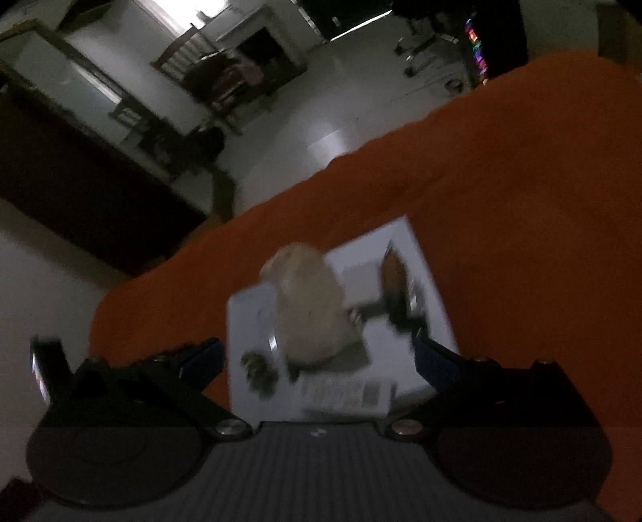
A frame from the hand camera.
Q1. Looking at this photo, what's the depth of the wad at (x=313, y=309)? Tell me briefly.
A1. The camera sees the wad at (x=313, y=309) at a depth of 35 cm.

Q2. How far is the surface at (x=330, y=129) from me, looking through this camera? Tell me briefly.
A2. Along the camera's viewing axis, the surface at (x=330, y=129) is 151 cm out.

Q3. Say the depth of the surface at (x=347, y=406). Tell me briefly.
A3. The camera sees the surface at (x=347, y=406) at a depth of 34 cm.

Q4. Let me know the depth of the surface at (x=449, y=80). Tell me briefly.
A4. The range from the camera to the surface at (x=449, y=80) is 117 cm.

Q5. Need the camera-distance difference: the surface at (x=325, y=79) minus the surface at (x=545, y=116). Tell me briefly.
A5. Relative to the surface at (x=545, y=116), the surface at (x=325, y=79) is further back by 146 cm.

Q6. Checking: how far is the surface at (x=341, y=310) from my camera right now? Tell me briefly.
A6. In camera coordinates, the surface at (x=341, y=310) has a depth of 38 cm.

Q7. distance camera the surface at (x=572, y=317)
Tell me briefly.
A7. The surface at (x=572, y=317) sits 27 cm from the camera.

